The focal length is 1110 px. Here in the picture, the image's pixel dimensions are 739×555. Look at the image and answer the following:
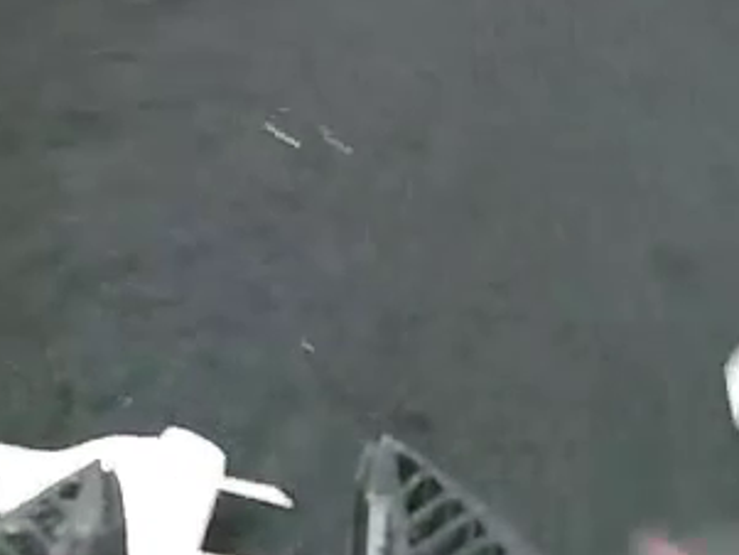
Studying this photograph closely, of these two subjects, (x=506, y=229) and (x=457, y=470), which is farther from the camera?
(x=506, y=229)

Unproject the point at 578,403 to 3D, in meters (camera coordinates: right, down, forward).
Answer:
(0.037, 0.023, 0.205)

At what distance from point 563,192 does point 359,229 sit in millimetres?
42

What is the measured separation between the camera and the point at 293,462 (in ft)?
0.611

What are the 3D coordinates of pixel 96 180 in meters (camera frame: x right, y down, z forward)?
(-0.049, -0.018, 0.198)

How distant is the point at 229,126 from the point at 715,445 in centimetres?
10.6

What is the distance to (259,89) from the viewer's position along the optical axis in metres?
0.215

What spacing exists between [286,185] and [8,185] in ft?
0.166

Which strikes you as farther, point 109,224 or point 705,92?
point 705,92

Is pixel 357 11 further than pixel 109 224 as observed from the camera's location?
Yes

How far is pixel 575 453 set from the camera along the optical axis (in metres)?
0.201

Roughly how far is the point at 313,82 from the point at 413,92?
0.066ft

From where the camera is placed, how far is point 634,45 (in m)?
0.242

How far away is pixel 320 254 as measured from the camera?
0.669 ft

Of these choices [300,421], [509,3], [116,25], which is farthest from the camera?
[509,3]

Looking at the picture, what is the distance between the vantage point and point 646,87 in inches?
9.40

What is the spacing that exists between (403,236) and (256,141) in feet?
0.108

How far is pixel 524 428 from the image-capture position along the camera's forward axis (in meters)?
0.200

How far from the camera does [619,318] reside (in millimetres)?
215

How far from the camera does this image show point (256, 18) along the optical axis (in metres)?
0.222

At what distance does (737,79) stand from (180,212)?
12.1 centimetres

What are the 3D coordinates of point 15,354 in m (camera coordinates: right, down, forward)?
(-0.059, 0.013, 0.181)

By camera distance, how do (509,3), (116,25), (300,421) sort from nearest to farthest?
(300,421)
(116,25)
(509,3)
